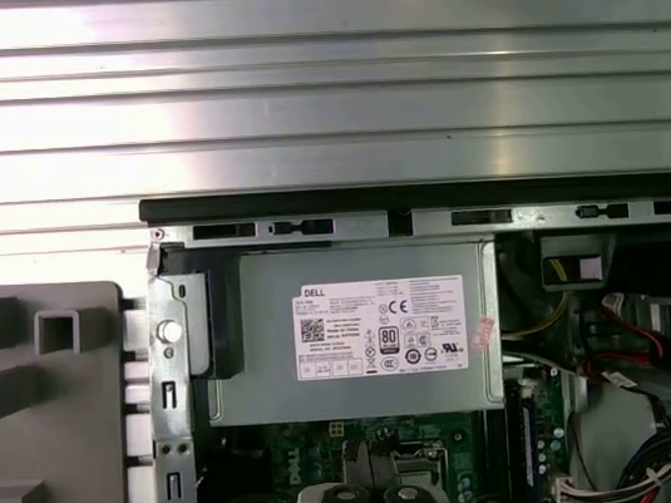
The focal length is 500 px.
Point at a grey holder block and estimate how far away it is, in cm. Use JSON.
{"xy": [78, 331], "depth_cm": 33.3}
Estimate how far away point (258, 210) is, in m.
0.213
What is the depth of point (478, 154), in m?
0.387
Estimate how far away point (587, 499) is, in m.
0.328
